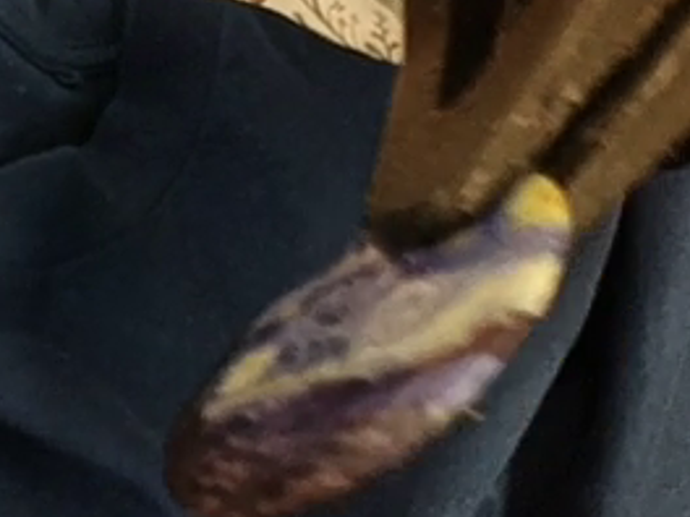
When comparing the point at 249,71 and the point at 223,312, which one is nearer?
the point at 223,312

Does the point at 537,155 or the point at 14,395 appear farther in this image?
the point at 14,395

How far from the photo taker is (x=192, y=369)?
164 mm

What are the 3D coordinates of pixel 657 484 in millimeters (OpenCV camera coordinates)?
(70, 50, 186)

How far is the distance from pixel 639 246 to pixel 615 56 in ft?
0.459

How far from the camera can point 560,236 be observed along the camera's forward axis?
0.233 feet

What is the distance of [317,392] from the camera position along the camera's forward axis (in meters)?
0.073

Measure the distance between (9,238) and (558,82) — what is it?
118 mm

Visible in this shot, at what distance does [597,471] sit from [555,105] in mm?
118

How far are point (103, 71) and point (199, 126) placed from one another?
1.05 inches

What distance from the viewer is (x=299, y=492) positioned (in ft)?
0.223

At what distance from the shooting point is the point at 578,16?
3.19 inches

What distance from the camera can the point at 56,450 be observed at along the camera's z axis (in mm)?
150

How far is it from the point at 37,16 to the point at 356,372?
0.505 feet

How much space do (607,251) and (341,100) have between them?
0.074m

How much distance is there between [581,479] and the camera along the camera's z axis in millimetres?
176

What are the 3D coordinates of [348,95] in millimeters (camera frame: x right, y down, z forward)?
(1, -38, 206)

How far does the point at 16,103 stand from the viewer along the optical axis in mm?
179

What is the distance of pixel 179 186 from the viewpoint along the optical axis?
183mm

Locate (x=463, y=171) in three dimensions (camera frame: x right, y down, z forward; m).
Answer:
(0.011, -0.008, 0.079)

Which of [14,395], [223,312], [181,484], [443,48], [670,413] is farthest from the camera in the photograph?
[670,413]

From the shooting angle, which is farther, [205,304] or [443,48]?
[205,304]

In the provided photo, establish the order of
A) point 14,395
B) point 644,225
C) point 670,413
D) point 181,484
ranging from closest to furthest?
point 181,484
point 14,395
point 670,413
point 644,225
